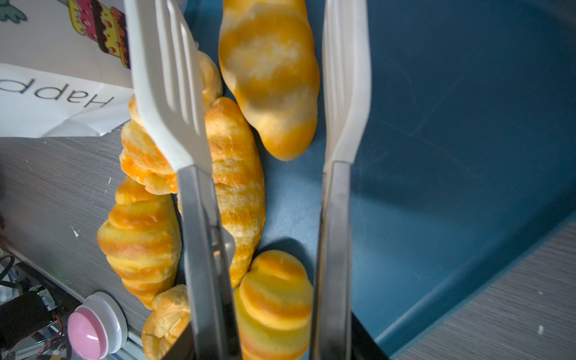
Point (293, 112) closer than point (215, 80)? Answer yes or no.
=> yes
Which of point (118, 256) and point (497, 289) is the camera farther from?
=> point (118, 256)
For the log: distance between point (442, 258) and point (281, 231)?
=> 11.2 cm
